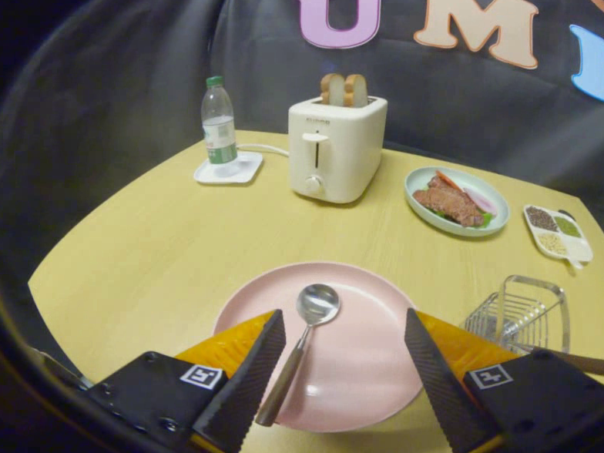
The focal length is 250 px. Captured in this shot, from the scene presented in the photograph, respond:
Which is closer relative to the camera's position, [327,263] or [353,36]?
[327,263]

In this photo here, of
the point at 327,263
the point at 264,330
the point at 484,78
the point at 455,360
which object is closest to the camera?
the point at 455,360

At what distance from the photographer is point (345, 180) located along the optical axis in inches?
14.89

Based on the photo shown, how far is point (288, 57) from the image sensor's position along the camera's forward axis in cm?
58.3

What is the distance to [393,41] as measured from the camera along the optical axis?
1.409ft

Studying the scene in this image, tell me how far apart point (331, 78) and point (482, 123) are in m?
0.419

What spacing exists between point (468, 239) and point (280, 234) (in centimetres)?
28.7

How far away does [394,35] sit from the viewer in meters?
0.417

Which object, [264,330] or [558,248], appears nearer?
[264,330]

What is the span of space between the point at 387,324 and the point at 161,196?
504 mm

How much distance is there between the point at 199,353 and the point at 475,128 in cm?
71.4

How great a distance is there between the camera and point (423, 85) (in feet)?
1.580

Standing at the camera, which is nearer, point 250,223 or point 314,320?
point 314,320

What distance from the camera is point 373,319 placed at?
0.241 metres

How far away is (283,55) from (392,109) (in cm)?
37.8

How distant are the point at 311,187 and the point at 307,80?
0.462 metres

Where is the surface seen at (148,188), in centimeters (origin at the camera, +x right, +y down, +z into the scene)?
(-37.4, -9.6, 51.6)

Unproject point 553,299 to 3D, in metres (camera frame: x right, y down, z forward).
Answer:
(0.337, 0.127, 0.202)

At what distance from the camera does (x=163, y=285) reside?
0.999ft

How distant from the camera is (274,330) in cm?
13.1

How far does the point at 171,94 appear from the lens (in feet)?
2.286

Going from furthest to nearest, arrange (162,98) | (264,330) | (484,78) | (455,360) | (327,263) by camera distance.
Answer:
(162,98), (484,78), (327,263), (264,330), (455,360)

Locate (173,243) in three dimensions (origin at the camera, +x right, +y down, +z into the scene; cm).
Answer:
(-20.8, 3.3, 36.8)
